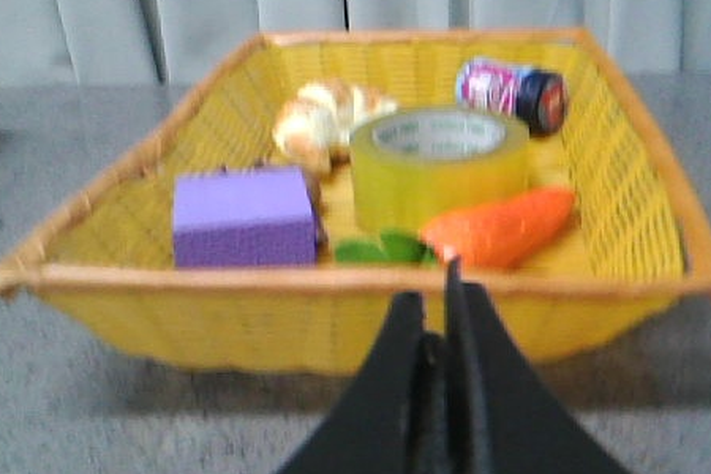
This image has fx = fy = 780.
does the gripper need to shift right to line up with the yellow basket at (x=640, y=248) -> Yes
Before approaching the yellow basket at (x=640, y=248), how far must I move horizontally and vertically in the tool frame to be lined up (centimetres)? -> Move 9.5 cm right and 10.6 cm down.
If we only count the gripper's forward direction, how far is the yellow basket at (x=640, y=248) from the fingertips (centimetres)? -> About 22.4 cm along the axis.
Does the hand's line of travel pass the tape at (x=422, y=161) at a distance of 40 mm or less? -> No
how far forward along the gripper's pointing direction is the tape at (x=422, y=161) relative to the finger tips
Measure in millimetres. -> Roughly 303 mm.
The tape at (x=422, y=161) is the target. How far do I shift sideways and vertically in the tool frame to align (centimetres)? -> Move the gripper 0.8 cm left and 9.5 cm down.
